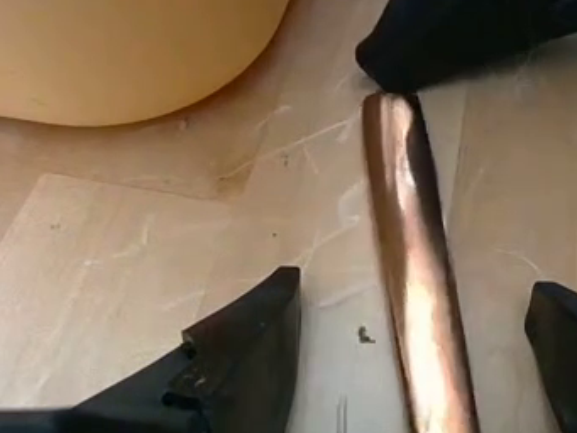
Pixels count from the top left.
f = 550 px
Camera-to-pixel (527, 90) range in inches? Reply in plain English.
Pixel (527, 90) sits about 4.6 inches away.
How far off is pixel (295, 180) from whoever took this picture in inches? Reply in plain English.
4.1 inches or so.
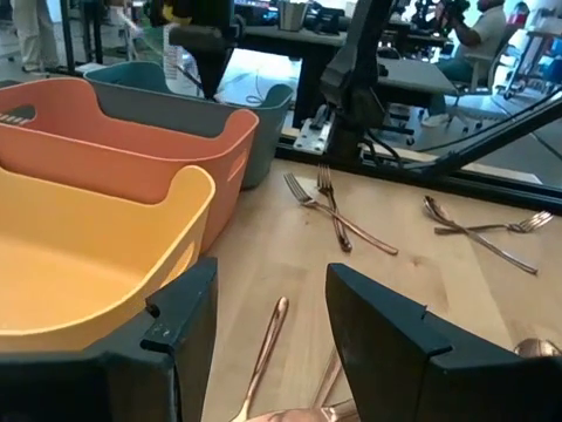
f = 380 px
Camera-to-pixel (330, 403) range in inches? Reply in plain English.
Pixel (330, 403) sits about 10.4 inches away.
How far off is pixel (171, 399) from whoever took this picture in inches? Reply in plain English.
2.3 inches or so.
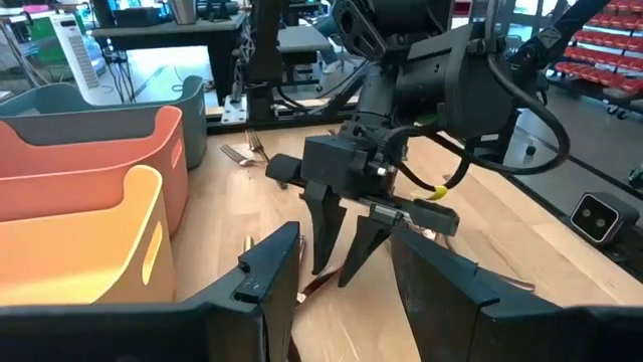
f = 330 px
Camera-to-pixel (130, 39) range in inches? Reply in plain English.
Pixel (130, 39) sits about 42.3 inches away.
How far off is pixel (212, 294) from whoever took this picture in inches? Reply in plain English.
2.4 inches or so.
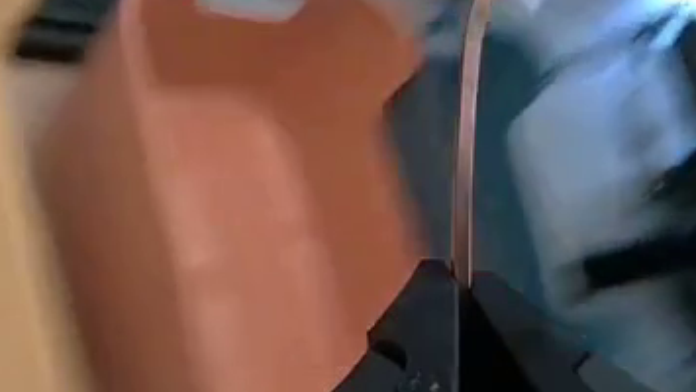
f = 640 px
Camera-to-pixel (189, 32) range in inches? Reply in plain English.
Pixel (189, 32) sits about 12.9 inches away.
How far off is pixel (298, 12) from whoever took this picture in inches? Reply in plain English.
13.7 inches or so.
